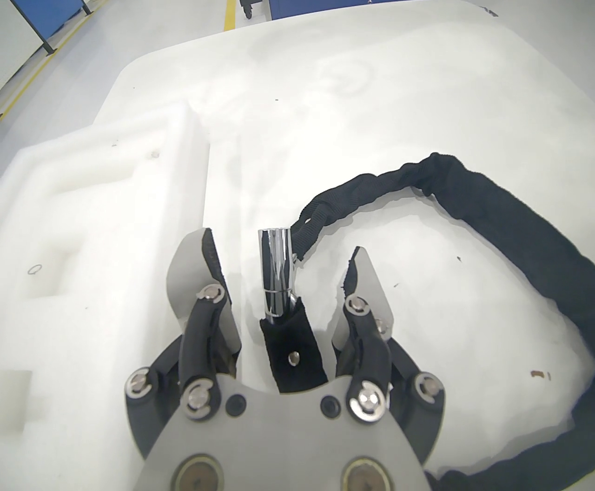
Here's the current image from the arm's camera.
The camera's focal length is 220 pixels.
* **the short silver cylinder long side:** 4.6 cm.
* **the short silver cylinder measured width:** 1.6 cm.
* **the short silver cylinder camera range:** 11.3 cm.
